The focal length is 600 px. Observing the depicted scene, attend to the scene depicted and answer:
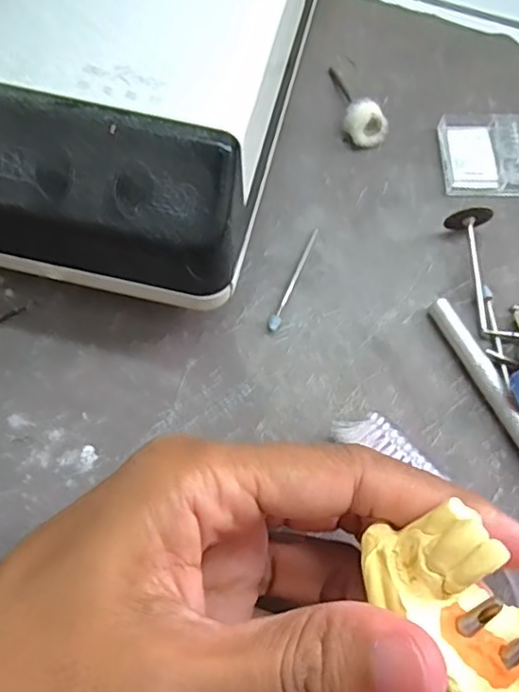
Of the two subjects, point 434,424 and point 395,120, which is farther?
point 395,120

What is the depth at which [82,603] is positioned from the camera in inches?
4.58

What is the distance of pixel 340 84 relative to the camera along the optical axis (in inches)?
10.55

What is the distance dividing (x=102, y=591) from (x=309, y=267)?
146 mm

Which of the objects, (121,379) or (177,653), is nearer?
(177,653)

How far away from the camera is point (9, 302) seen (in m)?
0.219

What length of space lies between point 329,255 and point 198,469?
0.408ft

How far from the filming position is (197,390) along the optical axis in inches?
8.18

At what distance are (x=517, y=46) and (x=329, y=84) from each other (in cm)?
9.0

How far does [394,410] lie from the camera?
20.6 centimetres

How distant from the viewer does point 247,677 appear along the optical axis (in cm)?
10.8

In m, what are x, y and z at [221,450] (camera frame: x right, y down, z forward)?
(-0.009, 0.024, 0.137)

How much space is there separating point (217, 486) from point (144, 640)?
0.117 ft

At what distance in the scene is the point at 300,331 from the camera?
0.218 meters

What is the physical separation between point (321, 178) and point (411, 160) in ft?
0.126

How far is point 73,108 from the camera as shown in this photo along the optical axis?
0.168 metres

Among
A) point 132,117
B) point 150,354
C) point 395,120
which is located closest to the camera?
point 132,117

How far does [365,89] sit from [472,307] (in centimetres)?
10.9

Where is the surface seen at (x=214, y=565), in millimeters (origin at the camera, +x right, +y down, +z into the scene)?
(-12, 58, 153)

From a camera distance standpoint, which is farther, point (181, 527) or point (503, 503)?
point (503, 503)

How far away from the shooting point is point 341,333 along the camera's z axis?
8.60 inches

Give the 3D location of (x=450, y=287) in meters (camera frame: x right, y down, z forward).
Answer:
(0.072, -0.021, 0.228)

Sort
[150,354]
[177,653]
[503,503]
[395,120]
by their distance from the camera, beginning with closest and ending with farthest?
[177,653] < [503,503] < [150,354] < [395,120]
